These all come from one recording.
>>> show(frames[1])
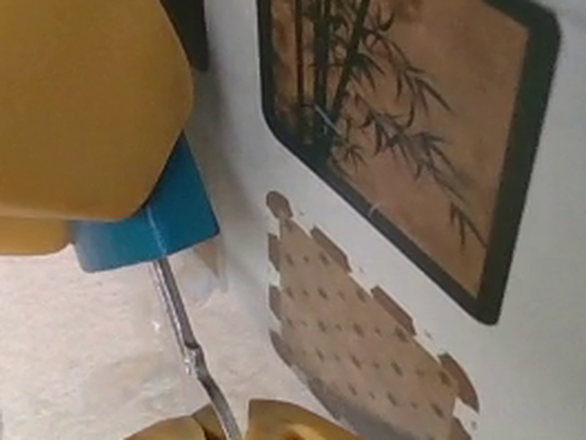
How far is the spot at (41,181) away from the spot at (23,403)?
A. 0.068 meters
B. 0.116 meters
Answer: B
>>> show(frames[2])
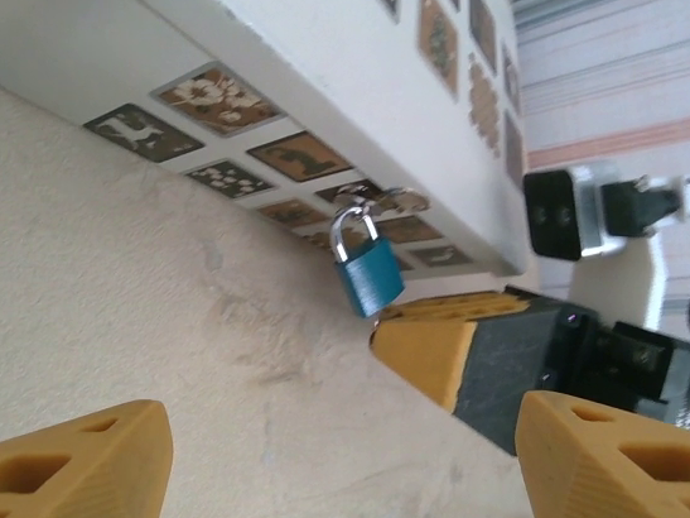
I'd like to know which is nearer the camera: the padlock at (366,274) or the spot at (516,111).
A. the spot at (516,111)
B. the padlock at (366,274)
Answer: B
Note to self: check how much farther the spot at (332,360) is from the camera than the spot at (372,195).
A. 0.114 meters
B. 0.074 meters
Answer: B
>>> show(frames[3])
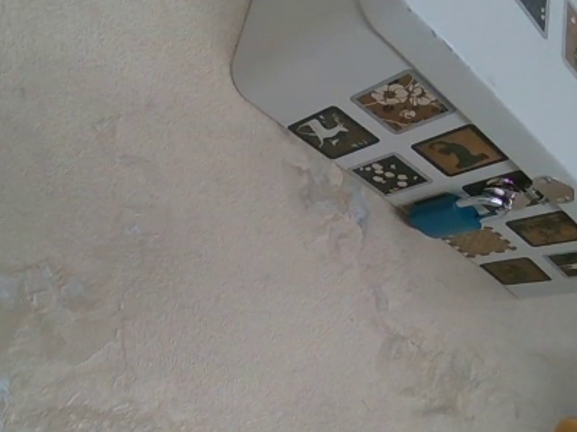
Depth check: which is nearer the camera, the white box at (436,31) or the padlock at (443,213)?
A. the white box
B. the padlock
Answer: A
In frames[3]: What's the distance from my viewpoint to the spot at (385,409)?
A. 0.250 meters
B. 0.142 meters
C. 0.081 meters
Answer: A
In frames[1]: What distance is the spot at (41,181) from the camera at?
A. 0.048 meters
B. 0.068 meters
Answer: B
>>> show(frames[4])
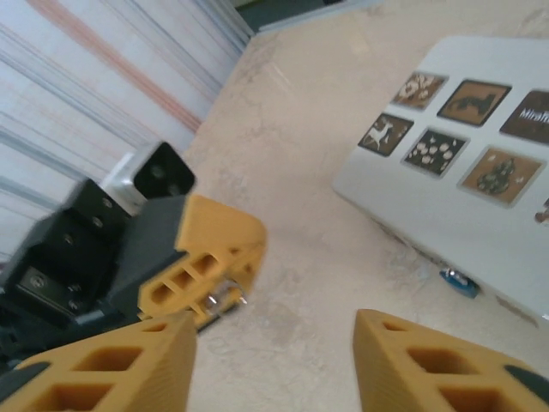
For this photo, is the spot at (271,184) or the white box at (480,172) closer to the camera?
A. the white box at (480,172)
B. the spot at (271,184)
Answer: A
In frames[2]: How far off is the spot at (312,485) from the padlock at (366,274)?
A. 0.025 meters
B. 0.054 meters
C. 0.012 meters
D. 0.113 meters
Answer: D
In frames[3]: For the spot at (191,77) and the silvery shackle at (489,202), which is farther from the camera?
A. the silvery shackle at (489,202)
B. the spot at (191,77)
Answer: A
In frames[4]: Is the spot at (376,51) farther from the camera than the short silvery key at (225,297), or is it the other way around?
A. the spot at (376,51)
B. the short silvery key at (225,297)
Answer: A
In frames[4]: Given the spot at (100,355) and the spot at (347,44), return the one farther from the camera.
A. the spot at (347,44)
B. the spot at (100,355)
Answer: A
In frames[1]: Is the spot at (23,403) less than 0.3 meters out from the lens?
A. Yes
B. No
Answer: A
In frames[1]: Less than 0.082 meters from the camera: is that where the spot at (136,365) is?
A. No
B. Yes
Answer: A
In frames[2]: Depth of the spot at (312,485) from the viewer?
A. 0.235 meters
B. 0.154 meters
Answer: A
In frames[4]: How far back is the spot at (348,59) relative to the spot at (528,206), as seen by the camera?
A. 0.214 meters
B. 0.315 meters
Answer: B
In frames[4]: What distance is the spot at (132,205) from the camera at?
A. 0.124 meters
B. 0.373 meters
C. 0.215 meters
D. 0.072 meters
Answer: C
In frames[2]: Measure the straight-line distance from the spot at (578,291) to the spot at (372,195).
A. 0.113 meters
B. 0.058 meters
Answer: A
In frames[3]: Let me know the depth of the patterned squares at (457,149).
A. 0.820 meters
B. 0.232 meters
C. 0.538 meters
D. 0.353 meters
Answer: B
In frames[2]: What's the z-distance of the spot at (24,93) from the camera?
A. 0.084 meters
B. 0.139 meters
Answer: B
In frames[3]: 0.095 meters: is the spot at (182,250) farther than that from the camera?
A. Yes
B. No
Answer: A
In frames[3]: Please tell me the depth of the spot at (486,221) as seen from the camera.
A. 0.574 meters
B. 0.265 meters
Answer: B
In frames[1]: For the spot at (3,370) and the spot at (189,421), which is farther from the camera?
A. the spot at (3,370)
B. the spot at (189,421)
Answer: A
